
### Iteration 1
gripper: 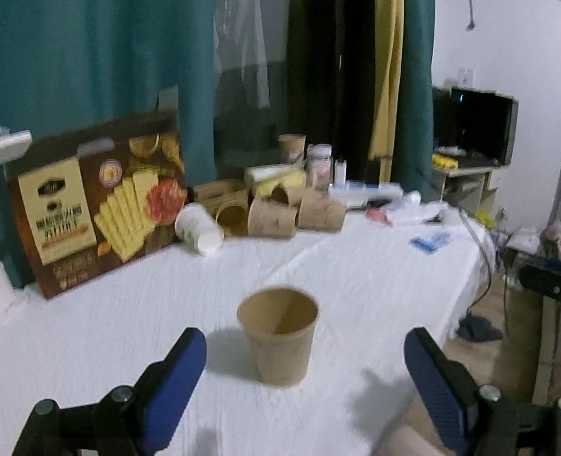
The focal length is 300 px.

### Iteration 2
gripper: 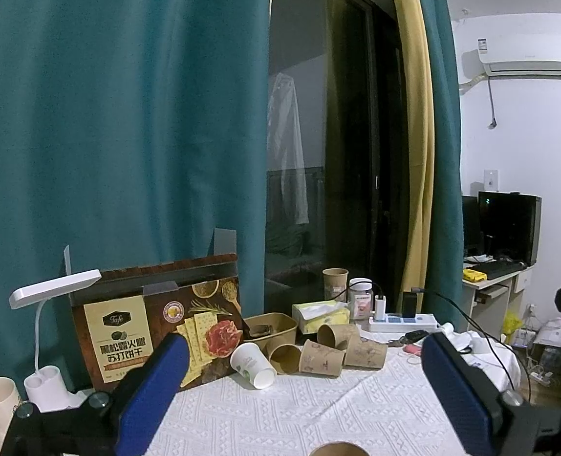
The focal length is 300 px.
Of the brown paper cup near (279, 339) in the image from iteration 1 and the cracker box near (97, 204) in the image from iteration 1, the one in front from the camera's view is the brown paper cup.
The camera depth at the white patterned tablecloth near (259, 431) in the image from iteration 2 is 0.418 m.
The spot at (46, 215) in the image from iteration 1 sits 0.382 m from the camera.
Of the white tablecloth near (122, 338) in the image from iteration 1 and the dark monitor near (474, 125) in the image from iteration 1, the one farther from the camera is the dark monitor.
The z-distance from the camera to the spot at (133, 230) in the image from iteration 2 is 0.576 m.
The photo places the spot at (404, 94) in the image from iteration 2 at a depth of 1.197 m.
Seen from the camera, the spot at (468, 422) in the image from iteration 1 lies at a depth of 0.056 m.
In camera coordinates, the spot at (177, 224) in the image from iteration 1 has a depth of 0.559 m.
